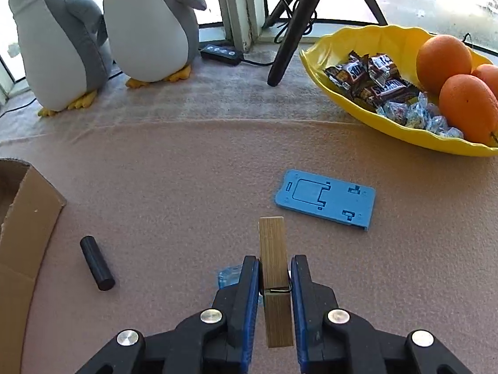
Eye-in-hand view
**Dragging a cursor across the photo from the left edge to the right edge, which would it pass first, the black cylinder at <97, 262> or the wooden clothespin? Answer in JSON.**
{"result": "the black cylinder"}

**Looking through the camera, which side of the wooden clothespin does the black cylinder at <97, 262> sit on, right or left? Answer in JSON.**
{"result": "left"}

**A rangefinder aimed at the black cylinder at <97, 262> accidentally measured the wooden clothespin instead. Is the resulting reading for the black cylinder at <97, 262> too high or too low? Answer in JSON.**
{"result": "too low"}

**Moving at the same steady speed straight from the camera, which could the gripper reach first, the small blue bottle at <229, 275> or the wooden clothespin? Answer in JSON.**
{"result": "the wooden clothespin"}

